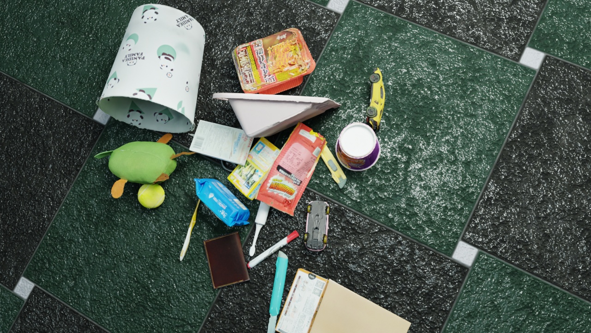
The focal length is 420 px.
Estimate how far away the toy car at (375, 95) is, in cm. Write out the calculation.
Opposite edges: (379, 68), (373, 129)
Physical size across the view ≈ 14.7 cm
Apparent size = √((379 − 373)² + (129 − 68)²) = 61 px
Distance from the camera = focal length × physical size / apparent size = 420 × 14.7 / 61 = 101.2 cm
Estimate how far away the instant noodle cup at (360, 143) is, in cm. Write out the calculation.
Opposite edges: (357, 122), (357, 171)
Physical size across the view ≈ 11.5 cm
Apparent size = 171 − 122 = 49 px
Distance from the camera = focal length × physical size / apparent size = 420 × 11.5 / 49 = 98.6 cm
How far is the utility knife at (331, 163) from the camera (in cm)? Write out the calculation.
Opposite edges: (322, 149), (344, 185)
Physical size across the view ≈ 10.5 cm
Apparent size = √((344 − 322)² + (185 − 149)²) = 42 px
Distance from the camera = focal length × physical size / apparent size = 420 × 10.5 / 42 = 105.0 cm
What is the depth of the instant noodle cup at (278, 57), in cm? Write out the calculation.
Opposite edges: (237, 76), (309, 51)
Physical size across the view ≈ 19.1 cm
Apparent size = √((309 − 237)² + (76 − 51)²) = 76 px
Distance from the camera = focal length × physical size / apparent size = 420 × 19.1 / 76 = 105.6 cm
